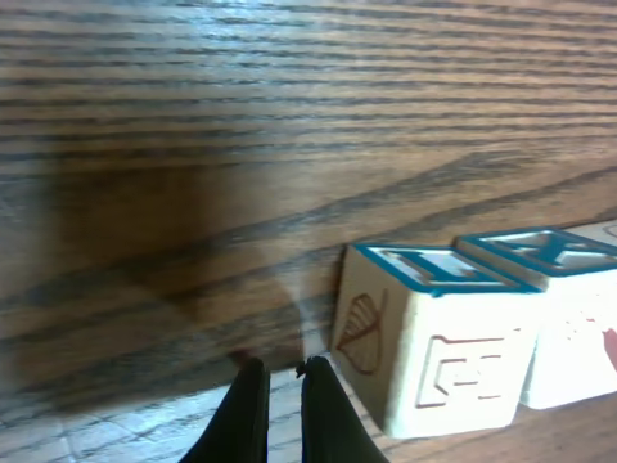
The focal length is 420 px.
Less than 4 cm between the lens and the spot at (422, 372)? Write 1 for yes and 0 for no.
0
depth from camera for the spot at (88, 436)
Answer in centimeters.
Maybe 9.0 cm.
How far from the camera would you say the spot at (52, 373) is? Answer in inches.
It's roughly 3.3 in from the lens.
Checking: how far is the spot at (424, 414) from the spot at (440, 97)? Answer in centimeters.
Roughly 6.7 cm.
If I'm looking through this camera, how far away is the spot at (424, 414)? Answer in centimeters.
7.8 cm, roughly.
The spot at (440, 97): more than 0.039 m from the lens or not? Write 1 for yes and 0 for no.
1
